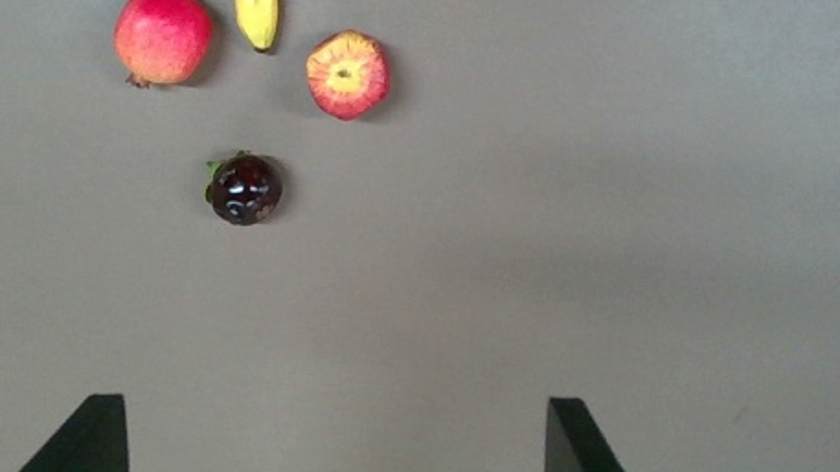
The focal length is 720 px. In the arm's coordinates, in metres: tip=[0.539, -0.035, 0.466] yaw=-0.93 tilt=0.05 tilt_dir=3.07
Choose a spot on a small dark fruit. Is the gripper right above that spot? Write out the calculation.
Small dark fruit: pixel (241, 193)
Spot straight below the gripper: (387, 169)
Offset right in the picture: about -0.120 m
Offset up in the picture: about -0.013 m
Picture right, in the arm's axes = (cos(yaw), sin(yaw)) = (cos(-0.93), sin(-0.93)) = (0.598, -0.802)
Picture up, in the arm's axes = (-sin(yaw), cos(yaw)) = (0.802, 0.598)
Move = offset right * picture right + offset up * picture up = -0.120 * (0.598, -0.802) + (-0.013) * (0.802, 0.598) = (-0.082, 0.088) m
New position = tip + move = (0.539, -0.035) + (-0.082, 0.088) = (0.457, 0.053) m
Distance to move = sqrt((-0.082)^2 + 0.088^2) = 0.120 m
Lined up (within 0.02 m)? 0.120 >= 0.02, so no
